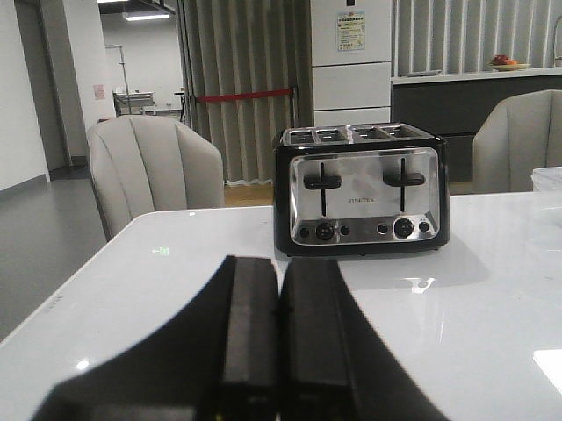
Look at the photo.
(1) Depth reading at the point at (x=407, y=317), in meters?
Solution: 0.489
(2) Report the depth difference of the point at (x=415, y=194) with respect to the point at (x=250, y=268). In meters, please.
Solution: 0.518
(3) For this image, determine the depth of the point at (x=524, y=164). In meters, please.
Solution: 1.615
